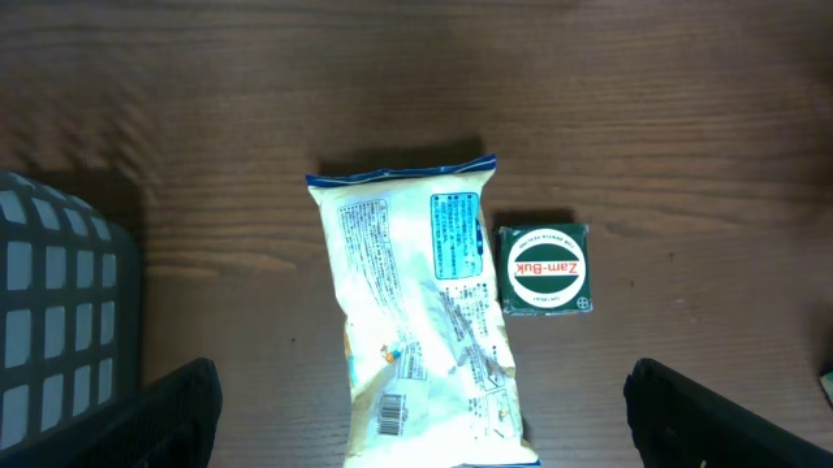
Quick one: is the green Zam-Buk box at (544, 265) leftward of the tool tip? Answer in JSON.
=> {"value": false}
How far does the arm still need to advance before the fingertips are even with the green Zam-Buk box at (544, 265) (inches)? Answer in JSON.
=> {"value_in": 7.4}
